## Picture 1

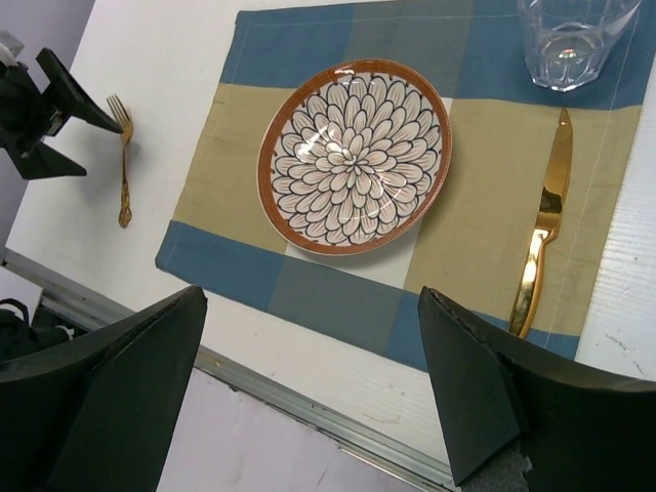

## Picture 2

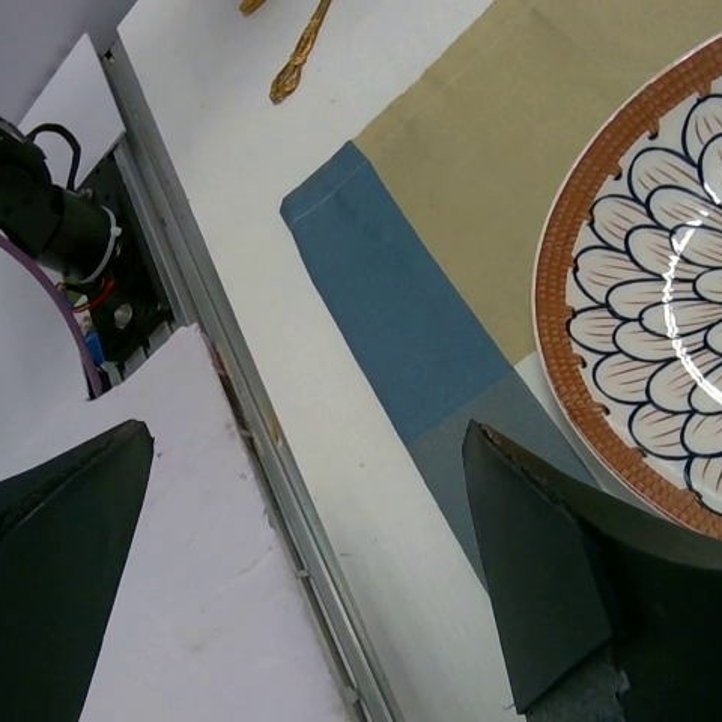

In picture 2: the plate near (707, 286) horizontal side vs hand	right
